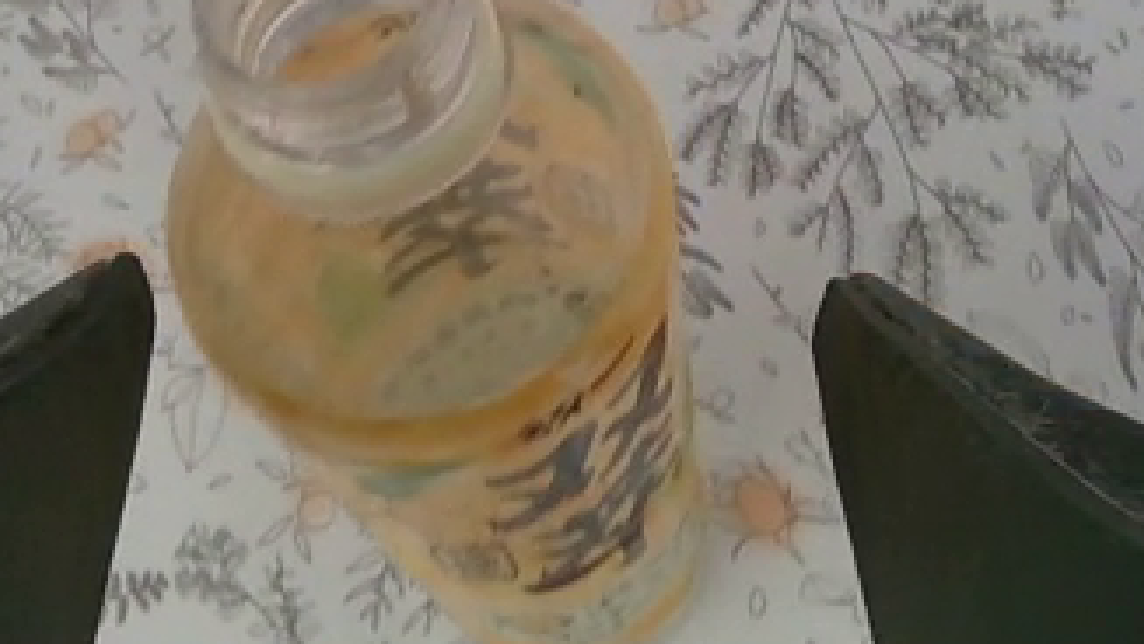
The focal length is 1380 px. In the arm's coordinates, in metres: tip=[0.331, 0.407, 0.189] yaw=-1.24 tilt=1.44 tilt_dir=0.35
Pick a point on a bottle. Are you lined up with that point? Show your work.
Bottle: at (439, 306)
Where the gripper would land, going straight down: (480, 301)
Offset right in the picture ≈ -0.004 m
Offset up in the picture ≈ -0.002 m
Picture right, in the arm's axes = (cos(yaw), sin(yaw)) = (cos(-1.24), sin(-1.24)) = (0.325, -0.946)
Picture up, in the arm's axes = (-sin(yaw), cos(yaw)) = (0.946, 0.325)
Move = offset right · picture right + offset up · picture up = -0.004 · (0.325, -0.946) + (-0.002) · (0.946, 0.325) = (-0.003, 0.003) m
New position = tip + move = (0.331, 0.407) + (-0.003, 0.003) = (0.328, 0.410) m
Distance to move = √((-0.003)² + 0.003²) = 0.004 m
Lined up (within 0.02 m)? 0.004 < 0.02, so yes
